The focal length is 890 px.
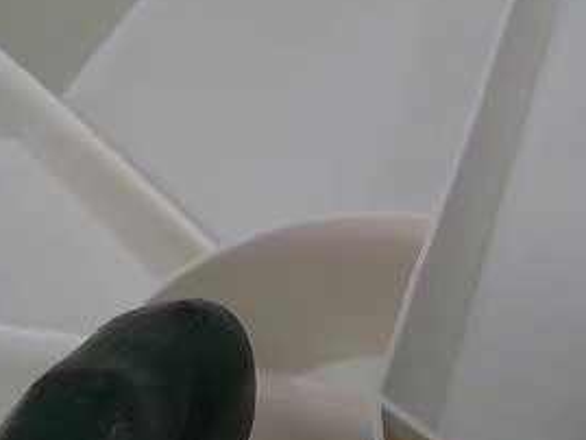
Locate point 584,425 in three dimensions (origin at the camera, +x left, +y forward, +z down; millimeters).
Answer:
(-41, 119, 29)

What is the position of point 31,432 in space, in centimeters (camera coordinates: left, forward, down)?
(1.9, 6.8, 1.6)

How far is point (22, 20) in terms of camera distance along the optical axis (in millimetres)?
203

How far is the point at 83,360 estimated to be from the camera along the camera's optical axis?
0.078m

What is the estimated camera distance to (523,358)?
0.431 ft

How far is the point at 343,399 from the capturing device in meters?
0.106

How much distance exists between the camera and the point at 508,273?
14.4 centimetres

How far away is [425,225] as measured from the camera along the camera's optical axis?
12.3 centimetres

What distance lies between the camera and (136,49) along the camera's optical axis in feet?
0.726

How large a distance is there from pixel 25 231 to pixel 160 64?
62mm

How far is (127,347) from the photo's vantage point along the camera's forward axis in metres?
0.081

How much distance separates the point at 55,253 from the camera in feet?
0.538

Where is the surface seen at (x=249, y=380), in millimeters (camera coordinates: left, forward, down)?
(5, 100, 18)
